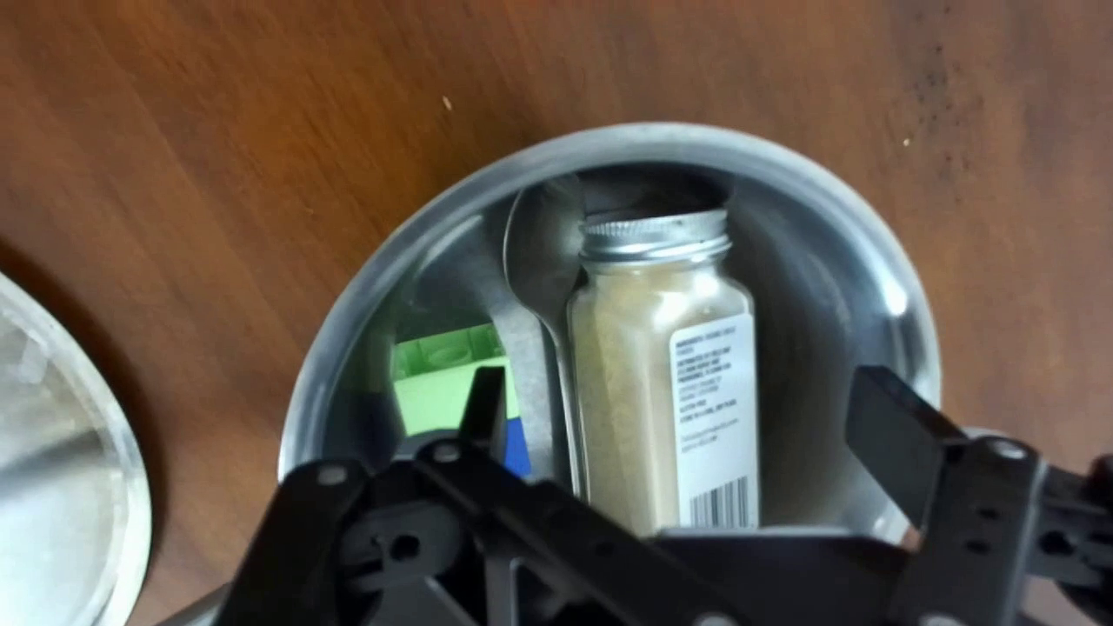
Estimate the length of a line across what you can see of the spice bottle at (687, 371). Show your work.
Actual size: about 5.0 cm
Opposite edges: (576, 380), (755, 367)
Apparent size = sqrt((755 - 576)^2 + (380 - 367)^2) = 179 px
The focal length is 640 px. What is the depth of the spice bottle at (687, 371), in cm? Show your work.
Depth = focal length * actual size / apparent size = 640 * 5.0 / 179 = 17.9 cm
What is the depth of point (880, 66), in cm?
22.0
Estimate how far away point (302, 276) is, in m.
0.193
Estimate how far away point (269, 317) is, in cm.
19.4
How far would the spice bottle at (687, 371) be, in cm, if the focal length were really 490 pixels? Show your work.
Depth = focal length * actual size / apparent size = 490 * 5.0 / 179 = 13.7 cm
